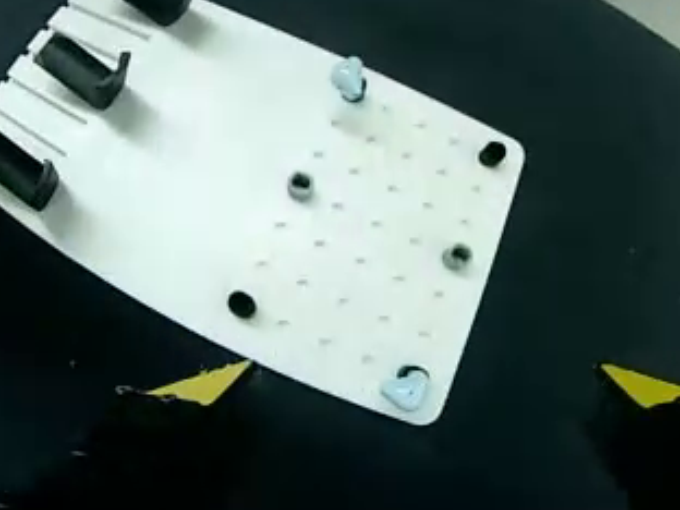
The distance between the lens and point (x=147, y=225) is 20.4 centimeters.
In camera coordinates, point (x=378, y=262) has a depth of 21.2 centimeters.
Point (x=134, y=253) sits 20.0 centimeters from the camera.
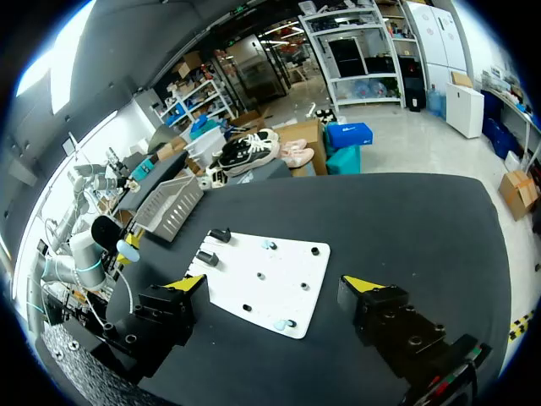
The distance between the lens and point (x=168, y=201) is 73.4 centimeters.
In camera coordinates, point (x=367, y=251) has a depth of 25.1 centimeters.
Point (x=251, y=84) sits 359.4 centimeters from the camera.
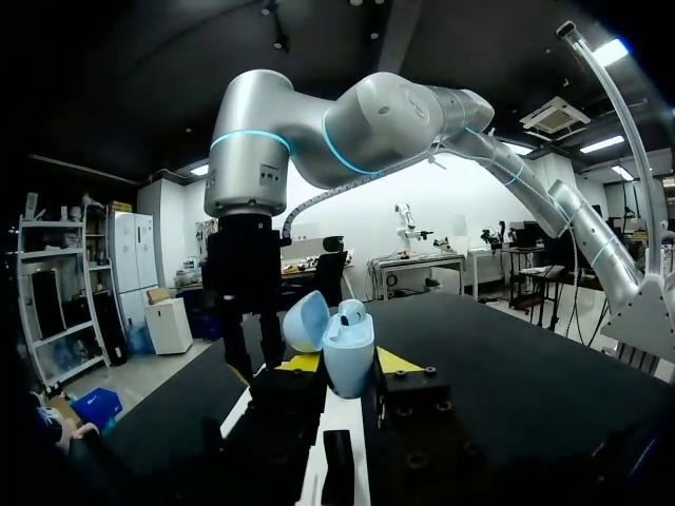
The distance between the lens and point (x=374, y=226) is 306.4 centimeters.
In camera coordinates, point (x=291, y=195) has a depth of 309.4 centimeters.
Point (x=416, y=191) sits 305.6 centimeters from the camera.
